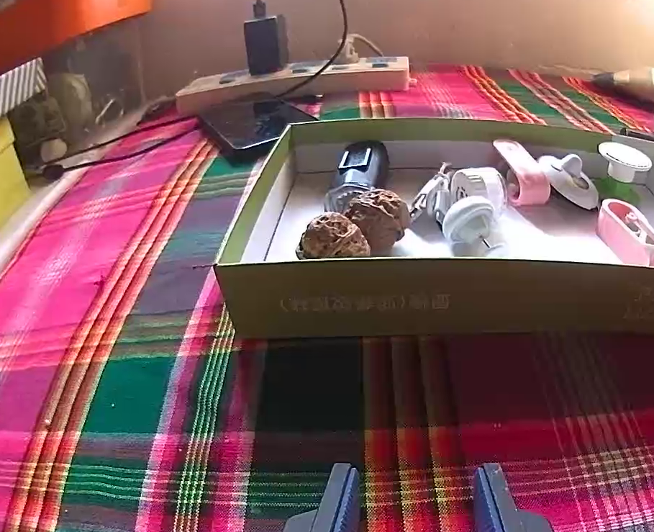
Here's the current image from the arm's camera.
**Question:** What's the depth of point (x=444, y=80) in this frame (millimeters)?
**Answer:** 481 millimetres

**Question:** What's the depth of point (x=486, y=356) in this frame (millimeters)?
**Answer:** 150 millimetres

**Question:** What's the depth of point (x=644, y=103) in this frame (millimeters)?
**Answer:** 443 millimetres

